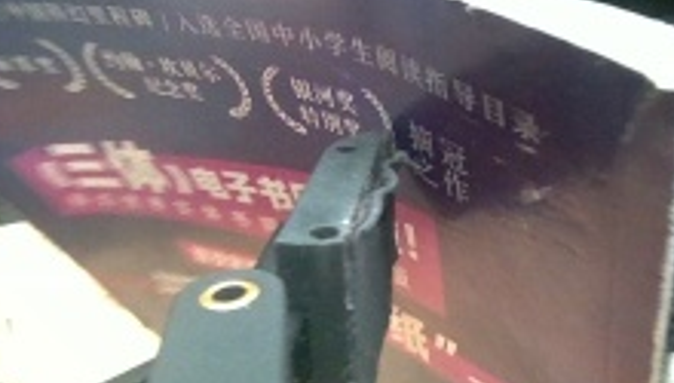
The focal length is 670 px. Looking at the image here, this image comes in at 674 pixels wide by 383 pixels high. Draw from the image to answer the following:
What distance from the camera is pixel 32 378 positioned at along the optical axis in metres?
0.384

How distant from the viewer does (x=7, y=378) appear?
1.267 ft

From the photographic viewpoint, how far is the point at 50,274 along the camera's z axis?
0.461 m

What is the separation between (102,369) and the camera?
38.7 centimetres

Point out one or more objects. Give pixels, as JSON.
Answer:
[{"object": "thick paperback book", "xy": [268, 160]}]
